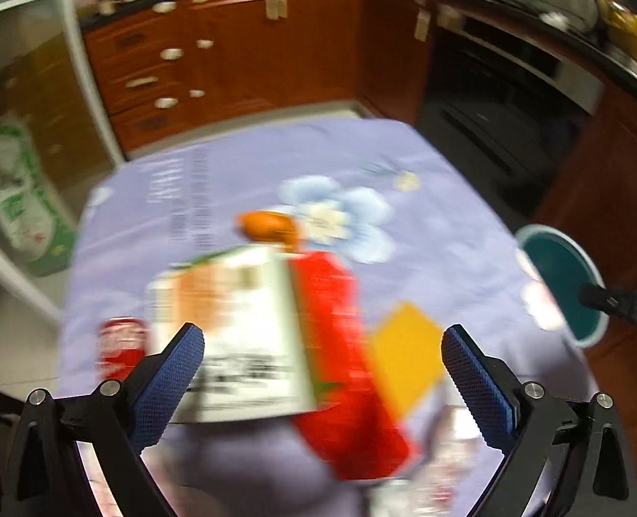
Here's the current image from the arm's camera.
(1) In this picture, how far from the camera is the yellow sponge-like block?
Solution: 22.1 cm
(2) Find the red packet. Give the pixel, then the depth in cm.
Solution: (343, 366), 17.3 cm
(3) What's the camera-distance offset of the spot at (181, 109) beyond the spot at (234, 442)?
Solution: 90.7 cm
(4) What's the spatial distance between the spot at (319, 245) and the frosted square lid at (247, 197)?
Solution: This photo doesn't show any frosted square lid.
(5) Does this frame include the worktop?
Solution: yep
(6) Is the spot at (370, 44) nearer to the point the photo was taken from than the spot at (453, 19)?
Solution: nope
